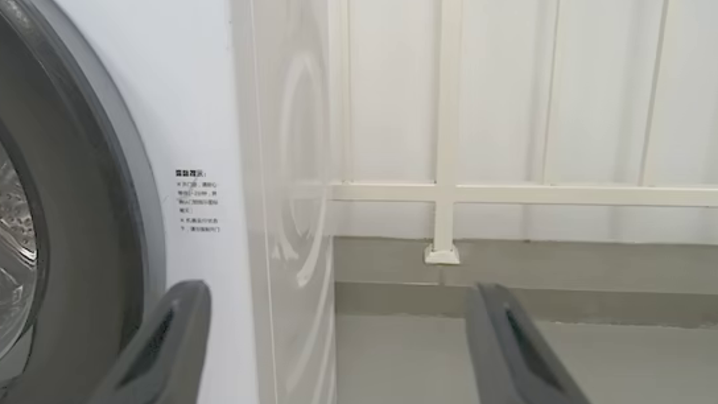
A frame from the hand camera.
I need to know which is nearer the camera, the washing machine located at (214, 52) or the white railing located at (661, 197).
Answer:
The washing machine.
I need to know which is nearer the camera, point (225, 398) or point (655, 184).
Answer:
Point (225, 398).
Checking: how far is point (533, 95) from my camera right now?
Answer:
1.56 metres.
